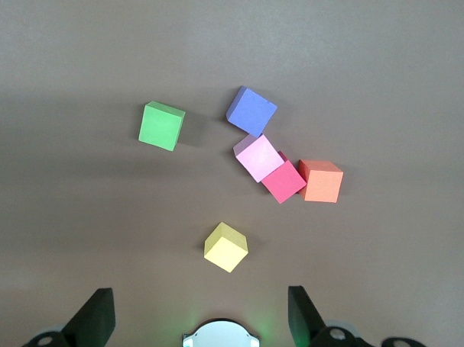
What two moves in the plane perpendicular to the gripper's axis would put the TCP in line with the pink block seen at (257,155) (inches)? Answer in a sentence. To line the gripper up with the pink block seen at (257,155) in its own frame, it should move 3.0 inches right and 2.7 inches up.
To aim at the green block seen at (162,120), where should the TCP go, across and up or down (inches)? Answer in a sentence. It needs 3.1 inches left and 4.9 inches up.
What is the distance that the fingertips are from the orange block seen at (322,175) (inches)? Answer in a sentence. The fingertips are 15.9 inches from the orange block seen at (322,175).
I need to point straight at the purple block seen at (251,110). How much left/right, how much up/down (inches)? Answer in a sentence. 2.4 inches right and 5.5 inches up should do it.
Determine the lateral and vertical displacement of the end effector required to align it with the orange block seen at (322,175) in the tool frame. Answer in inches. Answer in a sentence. In the gripper's frame, pointing the fingers straight at the orange block seen at (322,175) calls for a shift of 7.5 inches right and 1.4 inches up.
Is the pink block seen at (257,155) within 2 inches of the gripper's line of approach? No.
